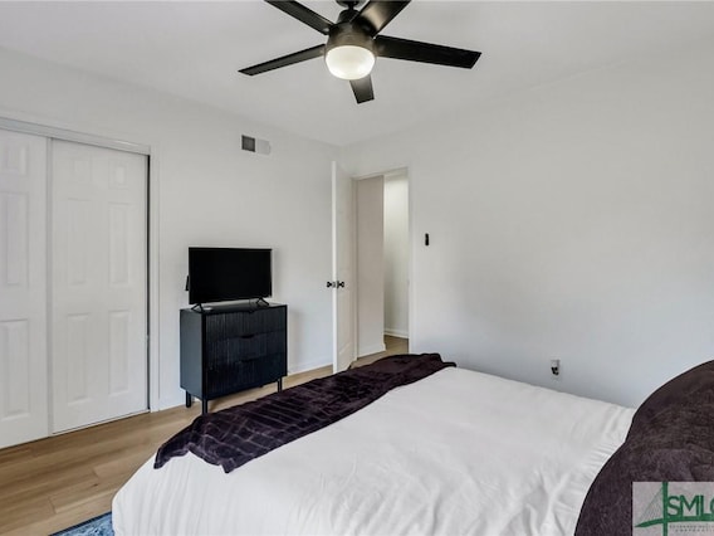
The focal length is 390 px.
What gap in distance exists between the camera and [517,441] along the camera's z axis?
51.3 inches

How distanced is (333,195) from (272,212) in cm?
76

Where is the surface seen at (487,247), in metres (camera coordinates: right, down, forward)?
(1.10, -0.17, 3.24)

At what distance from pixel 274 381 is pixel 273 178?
196cm

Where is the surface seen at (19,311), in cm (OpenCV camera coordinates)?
(-218, 28, 251)

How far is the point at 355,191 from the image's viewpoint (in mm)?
4504

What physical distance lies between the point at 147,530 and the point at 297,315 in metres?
2.84

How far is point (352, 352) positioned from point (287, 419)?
9.39 ft

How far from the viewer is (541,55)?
2482mm

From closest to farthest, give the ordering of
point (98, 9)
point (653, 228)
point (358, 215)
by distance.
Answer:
1. point (98, 9)
2. point (653, 228)
3. point (358, 215)

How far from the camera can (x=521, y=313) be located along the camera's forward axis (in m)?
3.03

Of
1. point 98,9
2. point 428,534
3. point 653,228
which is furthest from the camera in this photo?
point 653,228

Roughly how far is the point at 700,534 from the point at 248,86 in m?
3.21

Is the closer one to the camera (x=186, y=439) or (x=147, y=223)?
(x=186, y=439)

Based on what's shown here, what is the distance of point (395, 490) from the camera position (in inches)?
40.5

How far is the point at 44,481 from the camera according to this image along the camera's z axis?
211 cm

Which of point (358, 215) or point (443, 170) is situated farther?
point (358, 215)

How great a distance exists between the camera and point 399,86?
9.52ft

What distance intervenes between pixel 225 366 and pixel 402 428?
2.05m

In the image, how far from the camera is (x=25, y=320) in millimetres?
2534

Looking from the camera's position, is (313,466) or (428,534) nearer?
(428,534)

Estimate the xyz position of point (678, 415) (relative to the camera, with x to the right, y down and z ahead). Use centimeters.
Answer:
(70, 32, 83)

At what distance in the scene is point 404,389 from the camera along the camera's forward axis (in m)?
1.82
